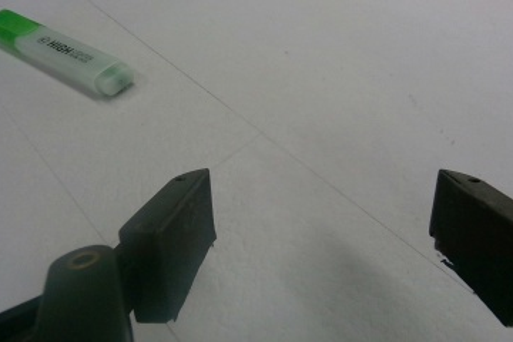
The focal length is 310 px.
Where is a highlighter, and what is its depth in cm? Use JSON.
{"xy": [90, 67], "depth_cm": 17.8}
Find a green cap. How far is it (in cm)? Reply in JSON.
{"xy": [12, 24], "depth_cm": 20.1}
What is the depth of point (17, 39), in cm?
19.5
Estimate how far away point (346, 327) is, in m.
0.120
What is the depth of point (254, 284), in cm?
12.8
